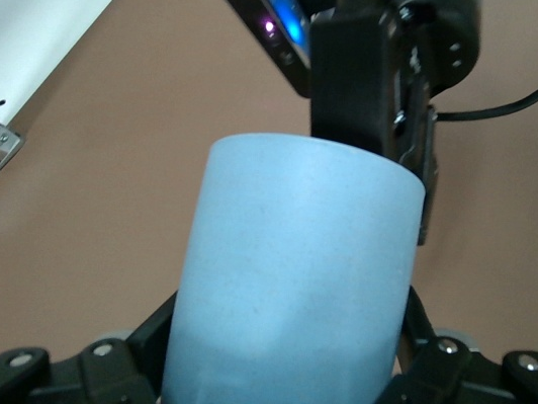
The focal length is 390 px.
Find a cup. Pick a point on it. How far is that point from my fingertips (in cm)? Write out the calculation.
Where the fingertips would meet: pixel (294, 313), depth: about 16.4 cm
Cup: pixel (295, 272), depth: about 9.5 cm
Forward = object depth - fingertip depth = 9.5 - 16.4 = -6.9 cm
Right of the fingertips: about 0.5 cm
Down from the fingertips: about -3.6 cm
Total distance = sqrt(forward^2 + right^2 + down^2) = sqrt((-6.9)^2 + 0.5^2 + (-3.6)^2) = 7.8 cm
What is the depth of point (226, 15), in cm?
55.4
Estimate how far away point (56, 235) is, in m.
0.485
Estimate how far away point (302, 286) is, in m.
0.095
